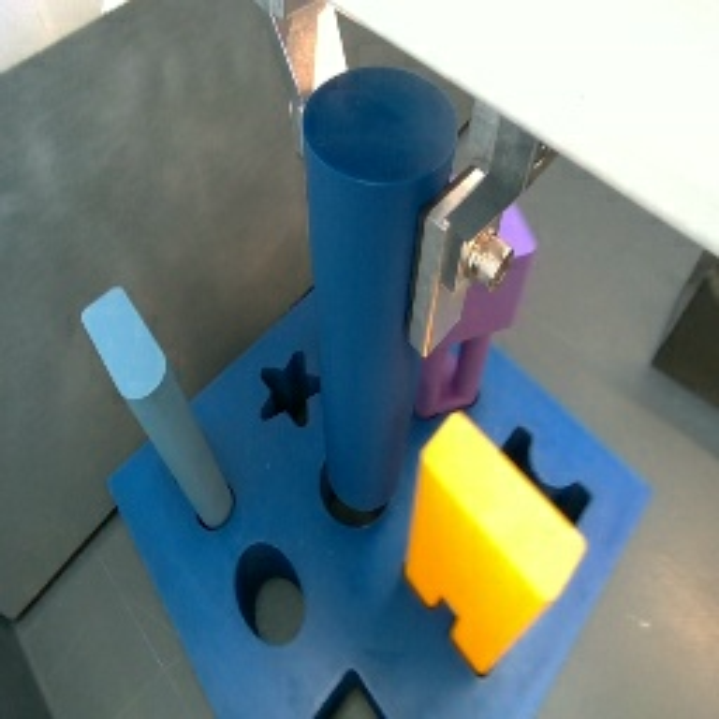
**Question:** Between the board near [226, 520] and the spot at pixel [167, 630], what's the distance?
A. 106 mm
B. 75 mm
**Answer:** B

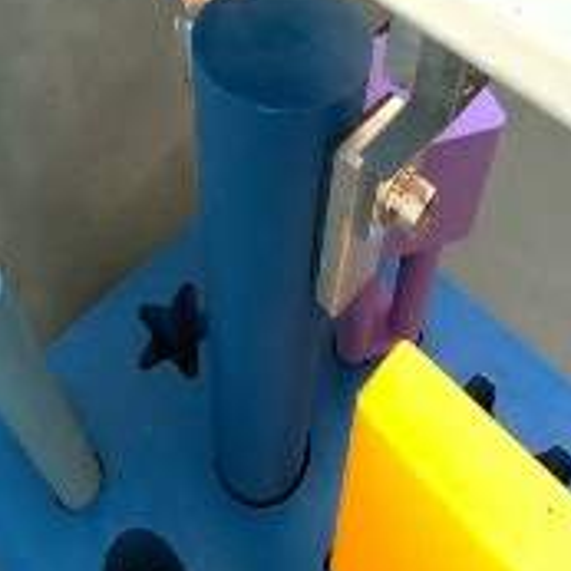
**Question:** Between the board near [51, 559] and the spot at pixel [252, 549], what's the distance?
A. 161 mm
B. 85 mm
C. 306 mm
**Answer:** B

